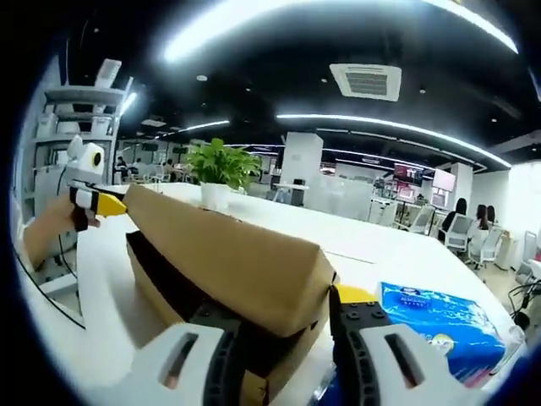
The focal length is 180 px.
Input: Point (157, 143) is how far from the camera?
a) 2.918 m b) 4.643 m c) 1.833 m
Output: b
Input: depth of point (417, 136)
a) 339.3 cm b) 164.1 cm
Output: a
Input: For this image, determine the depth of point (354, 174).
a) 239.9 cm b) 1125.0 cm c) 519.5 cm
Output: c
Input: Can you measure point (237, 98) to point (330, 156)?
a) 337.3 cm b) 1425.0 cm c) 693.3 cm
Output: a
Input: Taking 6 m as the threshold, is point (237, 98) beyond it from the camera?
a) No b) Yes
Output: a
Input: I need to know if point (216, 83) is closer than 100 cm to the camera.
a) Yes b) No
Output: b
